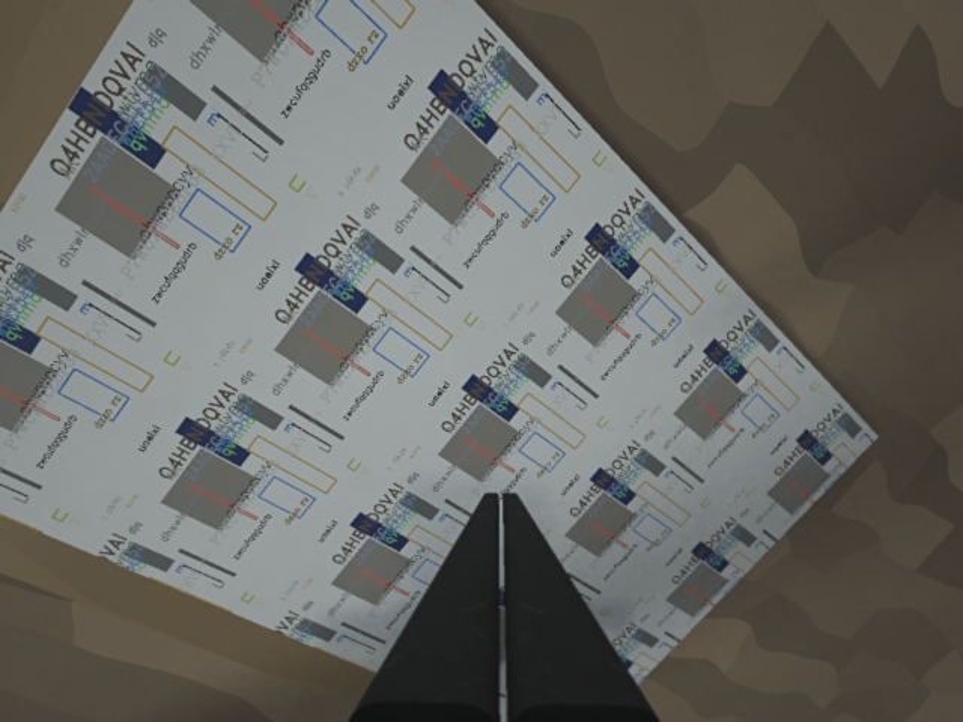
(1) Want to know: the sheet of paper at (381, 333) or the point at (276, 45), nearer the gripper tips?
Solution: The sheet of paper at (381, 333)
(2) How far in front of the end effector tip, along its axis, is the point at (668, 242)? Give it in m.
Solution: ~0.054 m
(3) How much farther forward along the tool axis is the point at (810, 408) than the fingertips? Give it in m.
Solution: ~0.073 m
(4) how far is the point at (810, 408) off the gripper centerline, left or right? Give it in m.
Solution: Right by 0.129 m
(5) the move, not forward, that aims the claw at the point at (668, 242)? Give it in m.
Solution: Right by 0.058 m, up by 0.068 m
